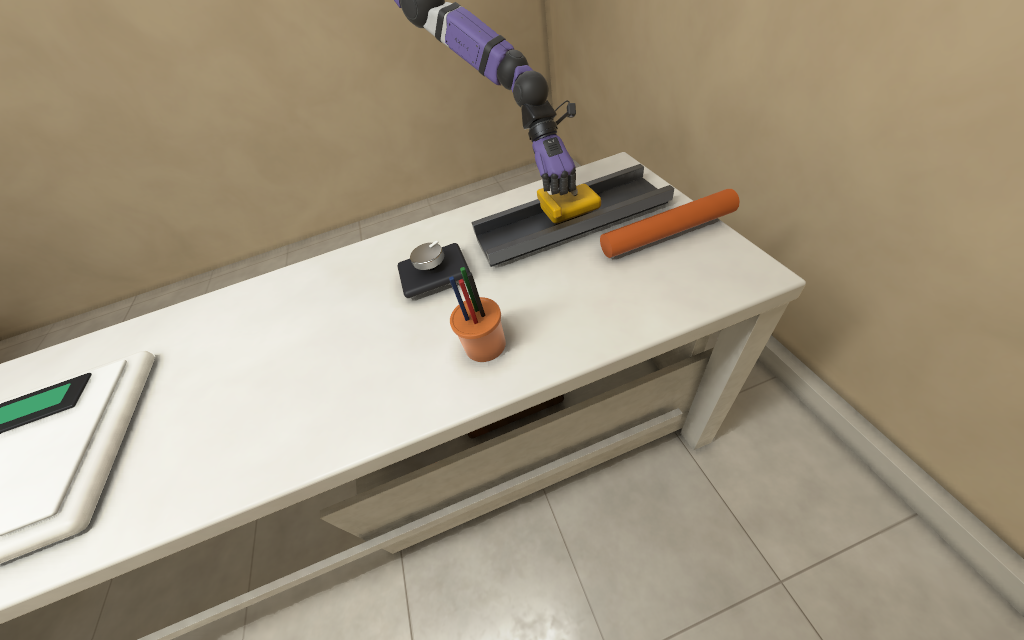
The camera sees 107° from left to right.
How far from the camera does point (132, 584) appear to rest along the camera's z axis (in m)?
1.287

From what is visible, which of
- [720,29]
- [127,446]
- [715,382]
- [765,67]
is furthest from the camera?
[720,29]

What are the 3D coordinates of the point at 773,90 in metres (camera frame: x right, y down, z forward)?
(0.742, -0.651, 1.071)

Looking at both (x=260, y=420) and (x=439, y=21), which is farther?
(x=439, y=21)

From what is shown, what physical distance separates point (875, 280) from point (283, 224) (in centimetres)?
291.8

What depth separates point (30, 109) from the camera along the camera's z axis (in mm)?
1755

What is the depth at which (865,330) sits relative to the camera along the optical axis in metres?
1.069

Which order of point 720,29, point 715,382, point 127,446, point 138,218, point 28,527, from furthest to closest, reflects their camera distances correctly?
1. point 138,218
2. point 720,29
3. point 715,382
4. point 127,446
5. point 28,527

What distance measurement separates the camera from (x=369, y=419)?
0.682 meters

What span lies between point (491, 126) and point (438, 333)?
2.150m

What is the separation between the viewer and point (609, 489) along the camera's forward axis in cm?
123.7

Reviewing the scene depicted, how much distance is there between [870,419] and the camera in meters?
1.154

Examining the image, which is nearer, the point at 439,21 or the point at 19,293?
the point at 439,21

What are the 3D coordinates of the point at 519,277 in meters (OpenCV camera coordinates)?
(0.017, -0.097, 0.865)

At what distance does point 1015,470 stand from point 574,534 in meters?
1.050

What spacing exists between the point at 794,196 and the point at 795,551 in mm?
1018

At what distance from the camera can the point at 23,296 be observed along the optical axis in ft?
7.419

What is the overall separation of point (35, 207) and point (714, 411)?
10.973 feet

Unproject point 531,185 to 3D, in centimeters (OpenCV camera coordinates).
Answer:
(5.8, -39.9, 112.1)

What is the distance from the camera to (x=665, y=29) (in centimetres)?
136.7

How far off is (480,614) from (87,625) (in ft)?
4.281

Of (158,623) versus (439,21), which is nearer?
(439,21)

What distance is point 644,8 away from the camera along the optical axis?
142.8cm
